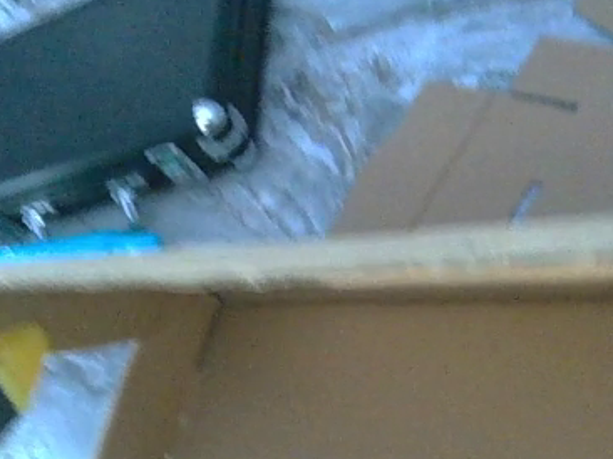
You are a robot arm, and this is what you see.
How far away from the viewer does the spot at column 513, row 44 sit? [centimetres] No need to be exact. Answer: About 43cm from the camera.
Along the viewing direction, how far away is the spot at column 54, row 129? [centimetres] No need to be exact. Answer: 52cm from the camera.
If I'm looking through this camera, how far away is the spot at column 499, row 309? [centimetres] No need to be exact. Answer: Depth: 35cm.
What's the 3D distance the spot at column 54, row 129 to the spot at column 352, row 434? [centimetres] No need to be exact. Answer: 34cm
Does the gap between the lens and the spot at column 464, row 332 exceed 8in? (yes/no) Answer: yes
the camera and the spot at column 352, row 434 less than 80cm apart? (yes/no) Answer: yes
